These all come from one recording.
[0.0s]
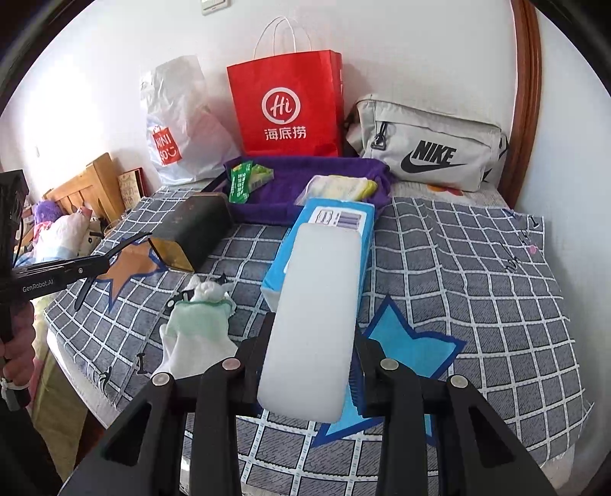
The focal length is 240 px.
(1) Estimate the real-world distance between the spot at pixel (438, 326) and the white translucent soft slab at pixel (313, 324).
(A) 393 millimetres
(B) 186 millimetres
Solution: B
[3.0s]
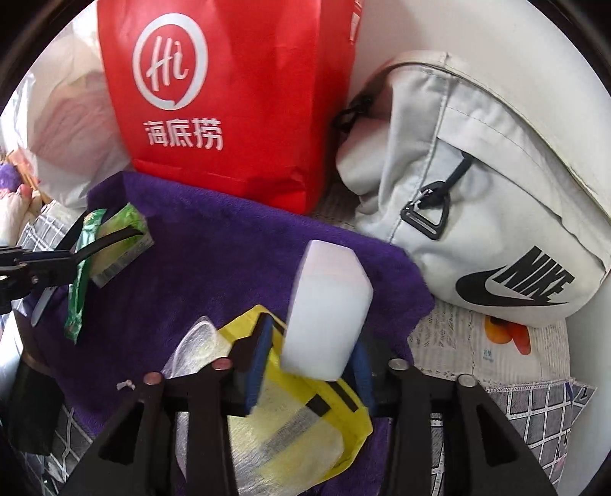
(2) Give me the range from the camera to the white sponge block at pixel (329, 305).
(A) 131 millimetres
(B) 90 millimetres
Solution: B
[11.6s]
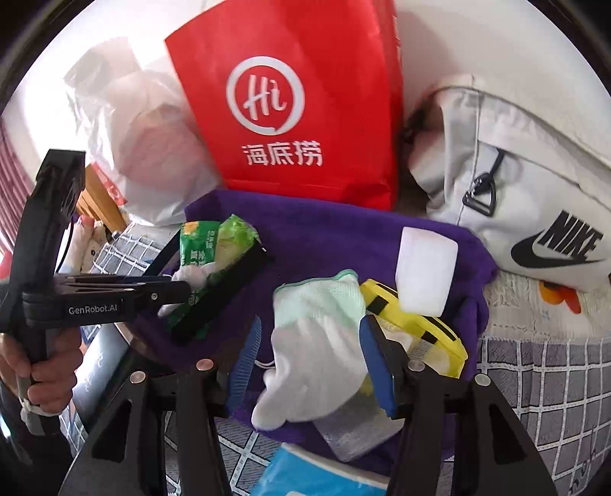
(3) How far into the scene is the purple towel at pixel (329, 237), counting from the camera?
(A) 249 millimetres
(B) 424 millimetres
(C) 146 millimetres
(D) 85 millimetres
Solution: A
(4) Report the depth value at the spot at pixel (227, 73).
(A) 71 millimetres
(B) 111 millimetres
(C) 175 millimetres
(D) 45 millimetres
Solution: C
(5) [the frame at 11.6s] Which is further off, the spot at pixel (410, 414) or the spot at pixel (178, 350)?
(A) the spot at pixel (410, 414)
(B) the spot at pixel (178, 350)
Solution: B
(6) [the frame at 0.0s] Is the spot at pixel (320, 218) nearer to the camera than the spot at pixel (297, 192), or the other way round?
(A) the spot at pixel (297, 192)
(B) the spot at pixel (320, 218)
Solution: B
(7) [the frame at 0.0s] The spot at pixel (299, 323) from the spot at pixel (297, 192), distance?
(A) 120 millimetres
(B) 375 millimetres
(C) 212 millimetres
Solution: B
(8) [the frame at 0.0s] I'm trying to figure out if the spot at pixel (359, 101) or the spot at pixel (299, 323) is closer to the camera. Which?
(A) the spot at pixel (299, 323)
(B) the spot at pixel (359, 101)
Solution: A
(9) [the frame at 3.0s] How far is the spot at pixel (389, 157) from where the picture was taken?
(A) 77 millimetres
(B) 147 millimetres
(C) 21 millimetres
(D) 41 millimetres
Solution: B
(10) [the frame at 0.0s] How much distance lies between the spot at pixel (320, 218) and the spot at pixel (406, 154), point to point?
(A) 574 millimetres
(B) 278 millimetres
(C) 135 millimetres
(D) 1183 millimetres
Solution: B
